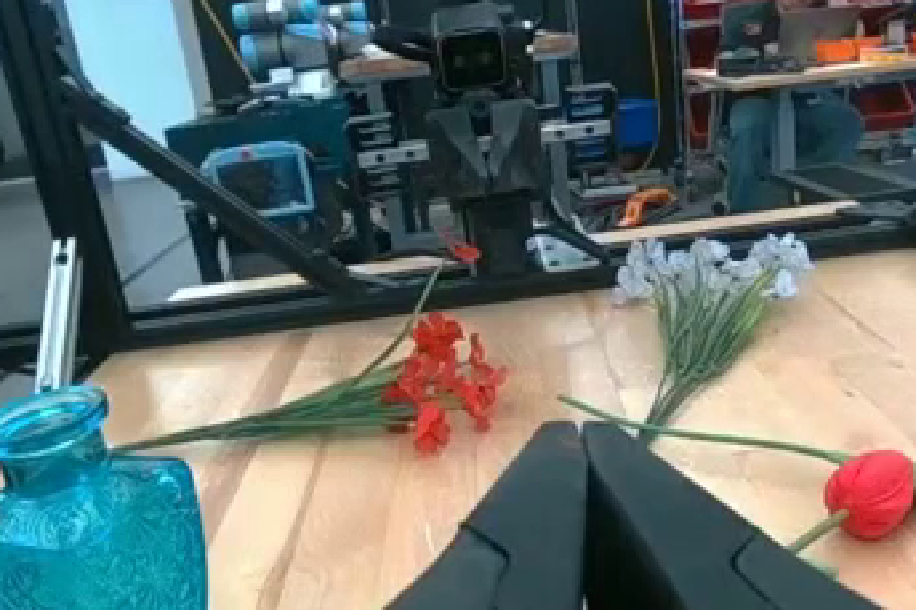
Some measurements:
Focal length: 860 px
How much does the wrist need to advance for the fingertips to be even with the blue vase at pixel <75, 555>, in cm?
Depth-wise, along the approach, the blue vase at pixel <75, 555> lies in front of the fingers by 14.2 cm.
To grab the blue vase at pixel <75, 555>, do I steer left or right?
To grasp the blue vase at pixel <75, 555>, the jaws have to slide left.
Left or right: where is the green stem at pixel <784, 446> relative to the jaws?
To bring the tool in line with the green stem at pixel <784, 446>, nudge it right.
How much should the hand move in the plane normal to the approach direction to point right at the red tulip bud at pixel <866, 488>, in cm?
To line the gripper up with the red tulip bud at pixel <866, 488> in its own frame, it should move 15.0 cm right and 15.1 cm down.
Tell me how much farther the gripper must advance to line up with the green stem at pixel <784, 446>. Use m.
In the gripper's forward direction, the gap from the tips to the green stem at pixel <784, 446> measures 0.311 m.
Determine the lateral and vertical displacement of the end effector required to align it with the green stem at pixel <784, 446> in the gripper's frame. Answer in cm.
To line the gripper up with the green stem at pixel <784, 446> in its own frame, it should move 14.2 cm right and 17.7 cm down.
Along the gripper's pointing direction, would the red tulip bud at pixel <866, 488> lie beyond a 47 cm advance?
no
